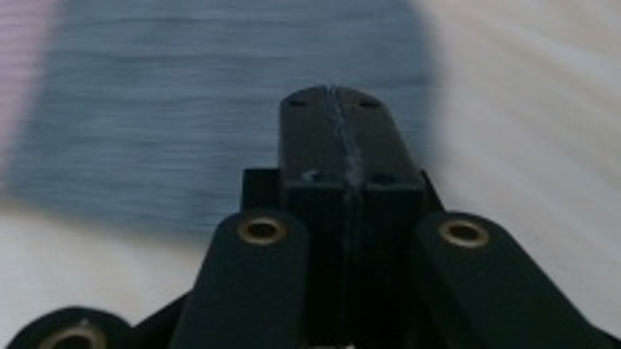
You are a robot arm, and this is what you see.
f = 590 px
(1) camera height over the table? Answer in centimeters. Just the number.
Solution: 13.8
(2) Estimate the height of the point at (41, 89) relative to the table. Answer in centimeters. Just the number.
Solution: 0.0
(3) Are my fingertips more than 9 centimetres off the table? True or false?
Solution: false
